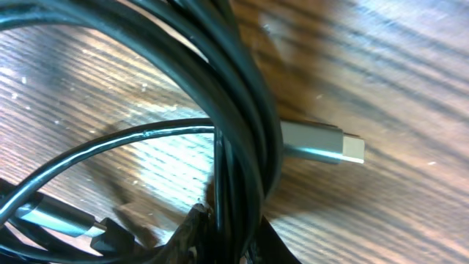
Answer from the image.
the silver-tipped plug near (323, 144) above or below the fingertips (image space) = above
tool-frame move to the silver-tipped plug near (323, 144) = right 29 millimetres / up 36 millimetres / back 5 millimetres
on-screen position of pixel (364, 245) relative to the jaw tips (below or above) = below
